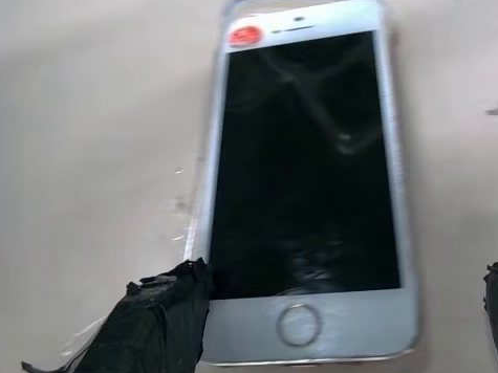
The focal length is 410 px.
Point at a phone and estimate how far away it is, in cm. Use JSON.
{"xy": [304, 181], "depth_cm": 12.1}
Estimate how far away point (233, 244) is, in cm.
11.7
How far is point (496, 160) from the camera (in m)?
0.128
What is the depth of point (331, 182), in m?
0.119
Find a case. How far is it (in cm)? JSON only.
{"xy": [195, 212], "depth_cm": 12.7}
